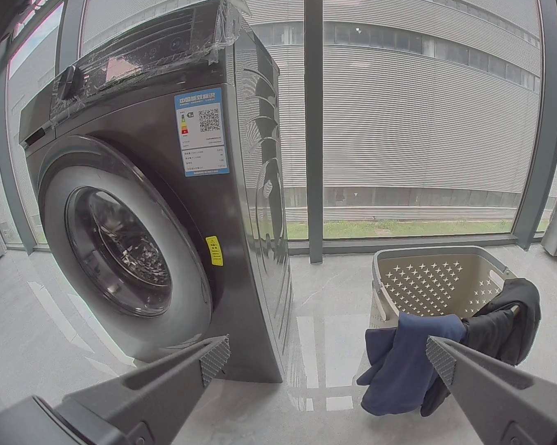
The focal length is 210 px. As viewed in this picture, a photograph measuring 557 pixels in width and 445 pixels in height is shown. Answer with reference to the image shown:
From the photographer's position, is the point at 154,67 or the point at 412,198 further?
the point at 412,198

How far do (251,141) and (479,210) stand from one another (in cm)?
143.5

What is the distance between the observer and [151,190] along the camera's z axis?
10.42 inches

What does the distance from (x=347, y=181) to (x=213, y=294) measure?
34.60 inches

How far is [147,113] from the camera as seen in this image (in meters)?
0.264

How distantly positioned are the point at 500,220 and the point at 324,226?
1246 mm

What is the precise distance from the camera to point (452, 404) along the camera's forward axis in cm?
34.1

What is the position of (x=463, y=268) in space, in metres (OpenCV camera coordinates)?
(0.549, 0.137, 0.481)

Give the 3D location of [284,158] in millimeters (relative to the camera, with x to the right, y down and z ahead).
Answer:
(24, -303, 1003)

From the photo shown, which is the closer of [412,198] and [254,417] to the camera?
[254,417]

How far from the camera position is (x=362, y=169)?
3.301 ft

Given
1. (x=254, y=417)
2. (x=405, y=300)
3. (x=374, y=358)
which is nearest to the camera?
(x=374, y=358)

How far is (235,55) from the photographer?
24.5 cm

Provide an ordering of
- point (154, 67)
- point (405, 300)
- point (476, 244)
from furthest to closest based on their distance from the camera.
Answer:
point (476, 244) → point (405, 300) → point (154, 67)

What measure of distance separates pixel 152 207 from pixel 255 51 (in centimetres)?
30.7

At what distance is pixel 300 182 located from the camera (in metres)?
1.034

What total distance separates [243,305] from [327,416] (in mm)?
401

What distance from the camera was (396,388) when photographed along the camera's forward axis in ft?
1.034

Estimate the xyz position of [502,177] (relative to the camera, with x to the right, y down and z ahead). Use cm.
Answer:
(135.9, -30.4, 85.6)

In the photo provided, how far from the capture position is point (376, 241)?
1113 mm

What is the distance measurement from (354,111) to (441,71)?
0.513 metres

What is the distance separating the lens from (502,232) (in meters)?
0.994

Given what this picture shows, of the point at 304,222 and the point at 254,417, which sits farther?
the point at 304,222
